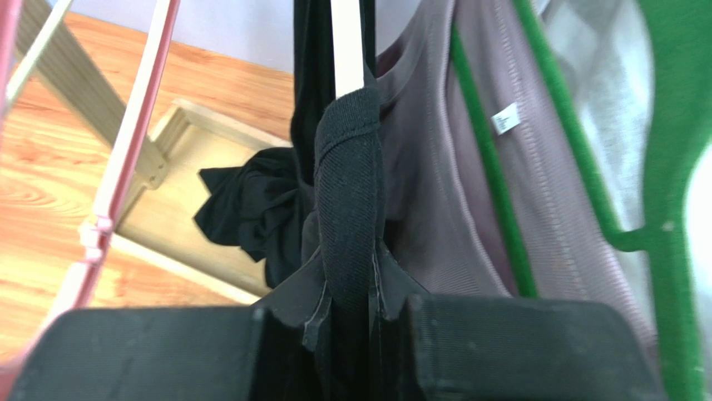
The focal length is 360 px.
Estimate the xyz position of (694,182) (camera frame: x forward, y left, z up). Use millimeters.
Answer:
(109, -105, 5)

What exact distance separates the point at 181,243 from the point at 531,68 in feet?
1.628

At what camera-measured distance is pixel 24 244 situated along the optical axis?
495 millimetres

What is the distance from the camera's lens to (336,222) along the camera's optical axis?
0.301 ft

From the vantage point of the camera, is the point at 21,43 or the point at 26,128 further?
the point at 26,128

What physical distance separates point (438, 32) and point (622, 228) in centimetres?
15.9

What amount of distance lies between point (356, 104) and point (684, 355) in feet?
0.425

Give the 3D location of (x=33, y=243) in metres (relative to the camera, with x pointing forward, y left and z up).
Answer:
(0.496, 0.445, -0.062)

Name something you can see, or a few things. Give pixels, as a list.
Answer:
- green hanger (493, 166)

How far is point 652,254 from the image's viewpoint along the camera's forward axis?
12.1cm

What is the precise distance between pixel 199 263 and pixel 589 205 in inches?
19.26

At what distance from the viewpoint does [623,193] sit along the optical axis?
132 mm

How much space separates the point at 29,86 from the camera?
0.577 m

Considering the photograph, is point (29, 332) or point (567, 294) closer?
point (567, 294)

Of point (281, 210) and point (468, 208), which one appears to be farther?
point (281, 210)

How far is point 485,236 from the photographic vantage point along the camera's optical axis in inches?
8.27

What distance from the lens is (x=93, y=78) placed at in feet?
1.152

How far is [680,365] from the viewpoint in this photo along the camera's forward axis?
11.4 cm
